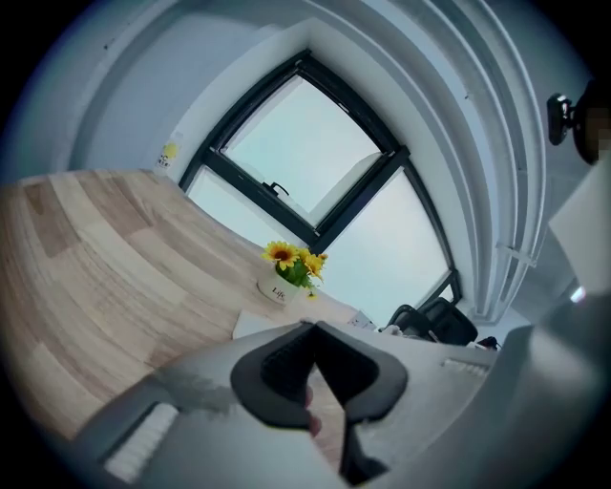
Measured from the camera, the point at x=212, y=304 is 10 inches away.
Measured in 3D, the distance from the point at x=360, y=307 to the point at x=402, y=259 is 24 inches.
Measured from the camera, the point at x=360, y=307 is 52 inches away.
